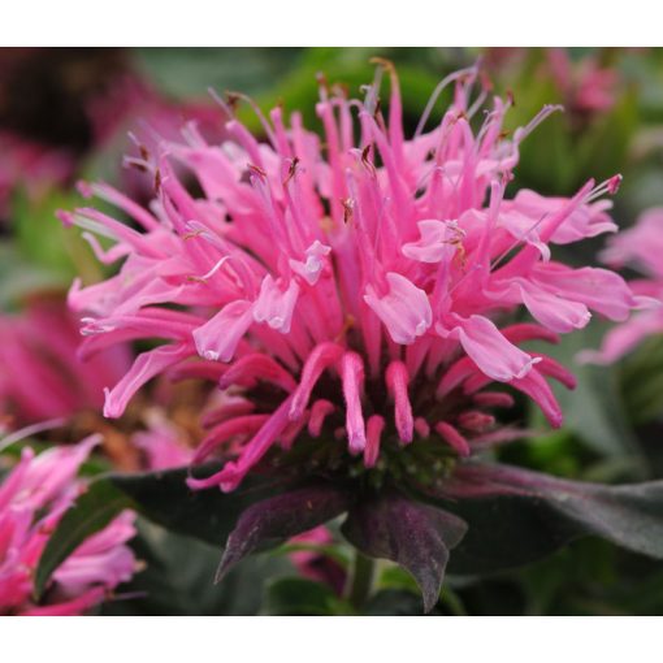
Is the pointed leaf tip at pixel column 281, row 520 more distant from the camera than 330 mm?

No.

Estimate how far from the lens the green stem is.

186 mm.

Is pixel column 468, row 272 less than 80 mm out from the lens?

No.

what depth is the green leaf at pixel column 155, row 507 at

181 mm.

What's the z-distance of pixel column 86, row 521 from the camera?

181 mm.

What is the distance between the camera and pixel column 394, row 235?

170 mm.

